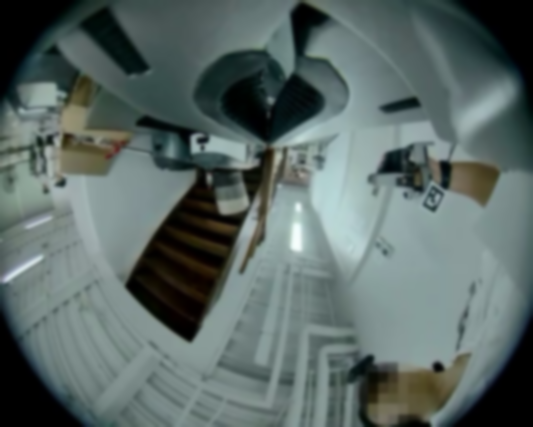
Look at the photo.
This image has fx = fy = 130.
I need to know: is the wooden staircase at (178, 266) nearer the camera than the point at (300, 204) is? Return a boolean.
True
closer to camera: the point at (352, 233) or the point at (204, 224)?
point at (352, 233)
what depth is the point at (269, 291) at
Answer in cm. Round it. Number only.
154
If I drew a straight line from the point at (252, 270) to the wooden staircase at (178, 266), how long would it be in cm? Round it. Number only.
95
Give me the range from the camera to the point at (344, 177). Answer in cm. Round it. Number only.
181
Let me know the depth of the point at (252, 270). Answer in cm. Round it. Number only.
160
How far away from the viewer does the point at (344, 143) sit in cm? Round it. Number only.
186
